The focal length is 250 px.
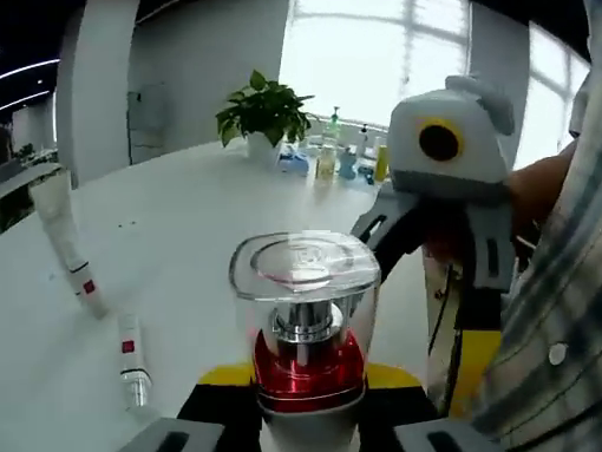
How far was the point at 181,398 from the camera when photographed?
176 millimetres

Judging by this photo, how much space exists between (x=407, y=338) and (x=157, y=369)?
295 mm

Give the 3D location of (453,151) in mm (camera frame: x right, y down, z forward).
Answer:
(81, -42, 112)

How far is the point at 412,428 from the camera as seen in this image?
0.046 m

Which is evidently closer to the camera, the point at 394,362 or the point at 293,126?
the point at 394,362

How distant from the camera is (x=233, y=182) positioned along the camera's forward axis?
734 millimetres

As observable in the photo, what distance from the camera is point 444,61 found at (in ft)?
5.298

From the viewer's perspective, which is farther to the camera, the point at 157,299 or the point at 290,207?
the point at 290,207

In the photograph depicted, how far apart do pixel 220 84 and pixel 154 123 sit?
3.596ft

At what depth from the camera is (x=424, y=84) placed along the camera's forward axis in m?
1.774

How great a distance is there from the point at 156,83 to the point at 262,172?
9.369 feet

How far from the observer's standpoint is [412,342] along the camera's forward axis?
0.851 ft

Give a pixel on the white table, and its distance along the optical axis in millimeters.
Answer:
(176, 244), 409 millimeters

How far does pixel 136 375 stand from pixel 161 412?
0.042 meters

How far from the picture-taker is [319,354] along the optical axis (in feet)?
0.218

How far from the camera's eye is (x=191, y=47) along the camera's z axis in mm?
2148

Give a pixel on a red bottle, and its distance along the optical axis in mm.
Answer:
[307,327], 63 mm

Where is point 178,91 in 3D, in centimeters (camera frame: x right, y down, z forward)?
(-144.3, -163.5, 240.4)
